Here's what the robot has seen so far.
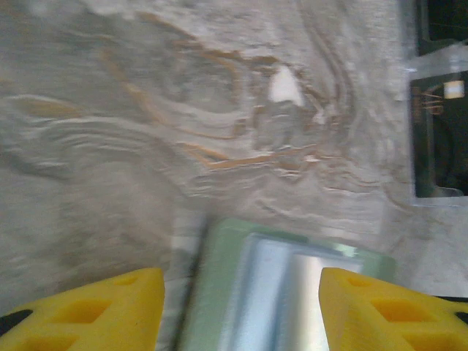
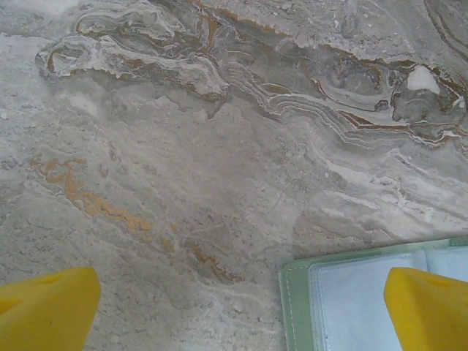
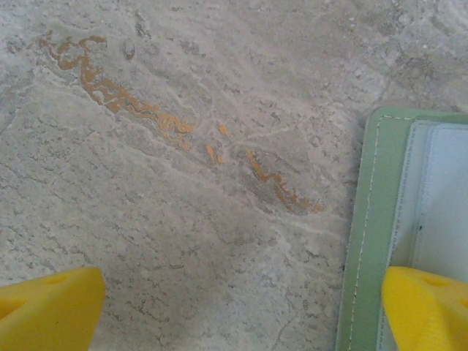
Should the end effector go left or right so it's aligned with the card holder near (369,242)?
right
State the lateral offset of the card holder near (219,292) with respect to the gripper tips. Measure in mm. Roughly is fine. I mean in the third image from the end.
left by 8
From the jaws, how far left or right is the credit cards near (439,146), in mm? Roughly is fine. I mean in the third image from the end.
right by 139
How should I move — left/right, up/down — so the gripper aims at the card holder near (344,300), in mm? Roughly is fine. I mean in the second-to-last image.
right by 55 / down by 54
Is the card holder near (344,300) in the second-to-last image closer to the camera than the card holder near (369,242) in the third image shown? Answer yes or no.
No.
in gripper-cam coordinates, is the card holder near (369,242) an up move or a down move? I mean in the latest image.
up
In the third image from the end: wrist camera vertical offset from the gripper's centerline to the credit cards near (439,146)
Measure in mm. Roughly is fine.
up by 4
